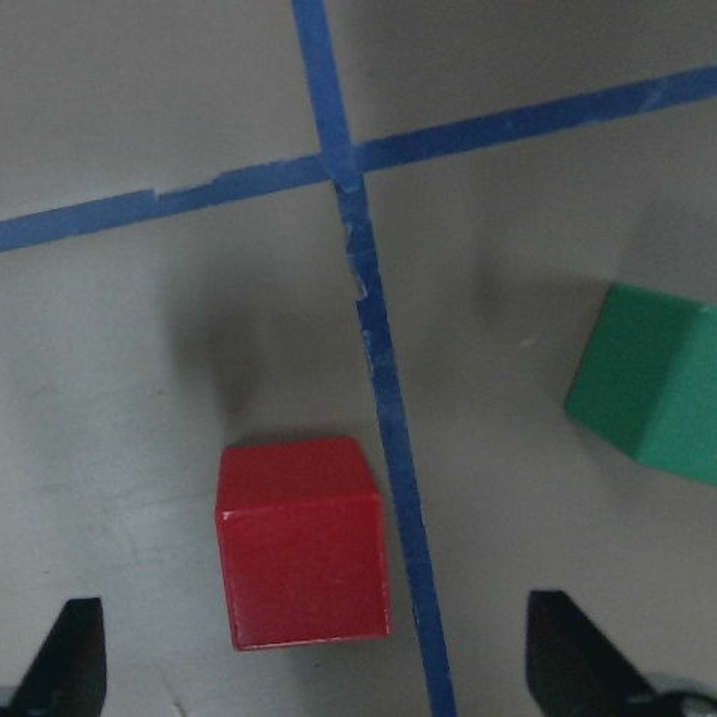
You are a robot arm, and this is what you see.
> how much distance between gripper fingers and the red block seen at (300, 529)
I estimate 42 millimetres.
